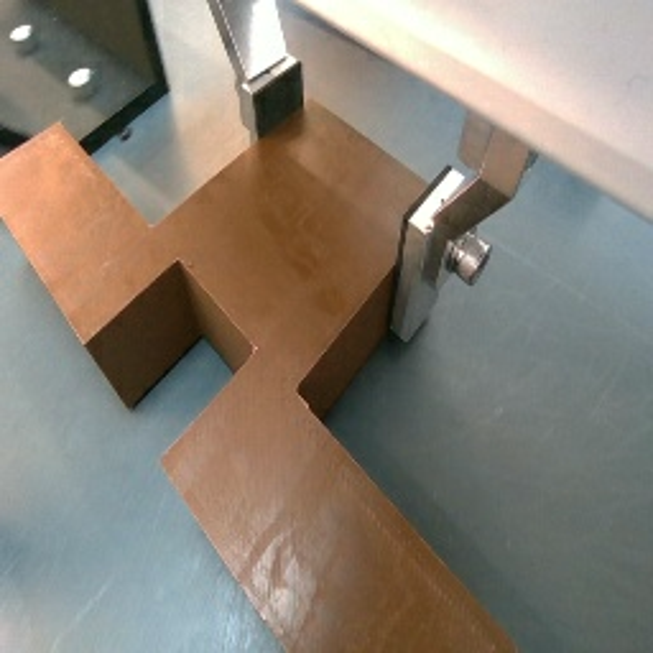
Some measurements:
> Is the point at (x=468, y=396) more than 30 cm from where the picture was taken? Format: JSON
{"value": false}
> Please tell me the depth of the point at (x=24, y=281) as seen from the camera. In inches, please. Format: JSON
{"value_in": 5.9}
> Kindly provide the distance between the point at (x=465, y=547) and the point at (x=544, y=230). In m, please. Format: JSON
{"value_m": 0.105}
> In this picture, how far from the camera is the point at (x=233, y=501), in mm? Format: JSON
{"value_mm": 89}
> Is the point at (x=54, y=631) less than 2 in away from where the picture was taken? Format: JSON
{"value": false}
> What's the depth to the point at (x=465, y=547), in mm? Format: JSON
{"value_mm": 111}
